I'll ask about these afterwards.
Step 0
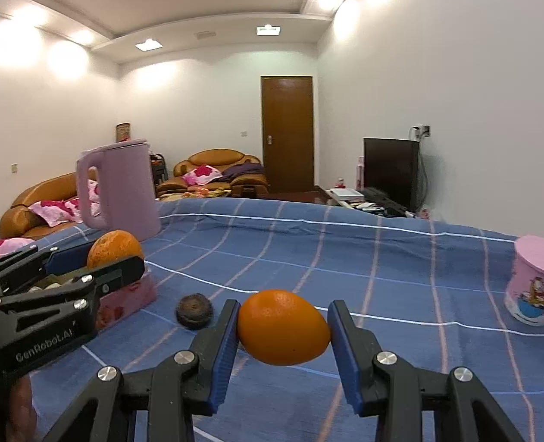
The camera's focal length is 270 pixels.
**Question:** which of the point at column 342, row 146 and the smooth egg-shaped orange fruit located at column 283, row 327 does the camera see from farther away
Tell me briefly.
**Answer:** Probably the point at column 342, row 146.

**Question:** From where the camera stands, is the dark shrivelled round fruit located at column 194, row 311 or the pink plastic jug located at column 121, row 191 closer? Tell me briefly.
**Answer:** The nearer one is the dark shrivelled round fruit.

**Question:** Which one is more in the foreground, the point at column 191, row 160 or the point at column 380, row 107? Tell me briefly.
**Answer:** Pretty sure it's the point at column 380, row 107.

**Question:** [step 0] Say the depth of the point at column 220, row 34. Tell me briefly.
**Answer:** It's about 3.42 meters away.

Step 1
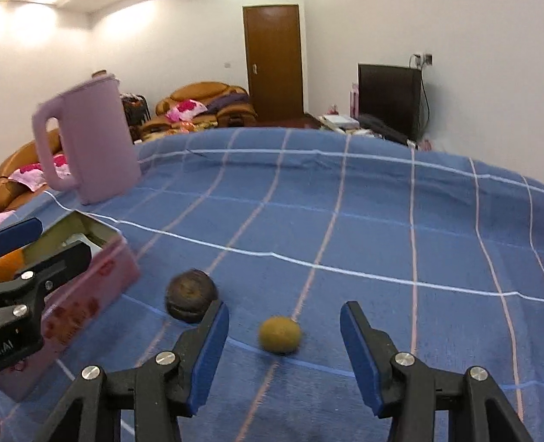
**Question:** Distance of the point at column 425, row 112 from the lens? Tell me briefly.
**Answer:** 1.30 meters.

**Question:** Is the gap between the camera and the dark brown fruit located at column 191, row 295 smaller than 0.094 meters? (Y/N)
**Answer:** N

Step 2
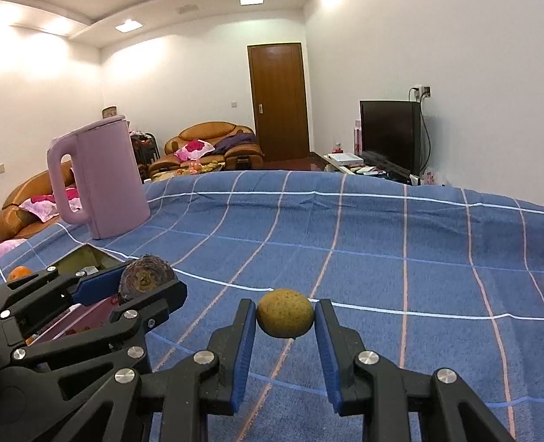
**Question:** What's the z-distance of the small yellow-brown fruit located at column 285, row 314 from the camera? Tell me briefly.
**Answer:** 0.11 meters, roughly.

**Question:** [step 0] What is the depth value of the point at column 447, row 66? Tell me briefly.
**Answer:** I'd estimate 1.07 meters.

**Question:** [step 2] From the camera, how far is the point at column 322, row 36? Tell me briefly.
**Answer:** Maybe 2.88 meters.

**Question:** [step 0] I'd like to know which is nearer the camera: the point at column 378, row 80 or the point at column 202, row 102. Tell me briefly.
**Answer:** The point at column 378, row 80 is nearer.

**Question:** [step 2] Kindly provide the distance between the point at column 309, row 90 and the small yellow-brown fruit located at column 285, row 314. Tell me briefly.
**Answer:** I'd say 4.50 meters.

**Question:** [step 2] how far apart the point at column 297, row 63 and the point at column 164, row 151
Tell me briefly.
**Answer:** Roughly 2.56 meters.

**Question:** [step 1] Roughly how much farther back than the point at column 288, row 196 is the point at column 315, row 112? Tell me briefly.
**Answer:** My estimate is 3.40 meters.

